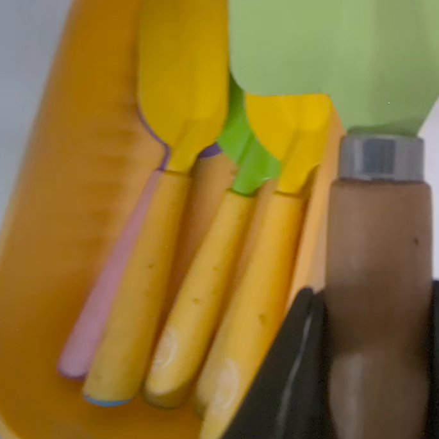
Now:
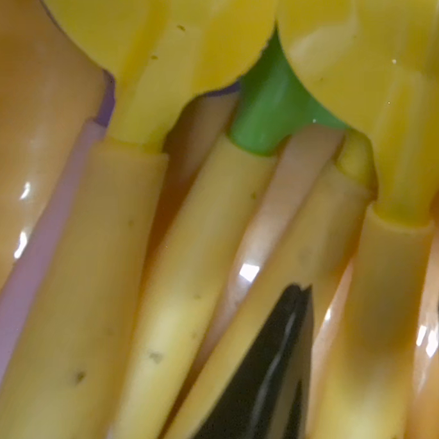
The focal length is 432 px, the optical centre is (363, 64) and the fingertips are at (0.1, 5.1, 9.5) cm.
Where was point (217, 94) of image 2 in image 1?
[216, 150]
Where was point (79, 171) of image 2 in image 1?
[156, 189]
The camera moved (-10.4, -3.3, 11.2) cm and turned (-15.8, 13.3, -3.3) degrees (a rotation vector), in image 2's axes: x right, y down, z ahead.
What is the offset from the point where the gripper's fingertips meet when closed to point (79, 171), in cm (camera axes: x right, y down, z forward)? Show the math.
Same point in image 1: (156, 189)
Lens distortion: small, but non-square pixels can throw off triangulation
Depth ~ 11.1 cm
Right of the camera = (x - centre x) * depth / focal length = (79 - 363) * 11.1 / 432 = -7.3 cm
Down from the camera = (y - centre y) * depth / focal length = (171 - 64) * 11.1 / 432 = 2.7 cm
From the fingertips = (right, down, depth) - fingertips = (-7.3, 2.7, 11.1) - (0.1, 5.1, 9.5) = (-7.4, -2.4, 1.6) cm
Would closing now pinch that exact spot? no
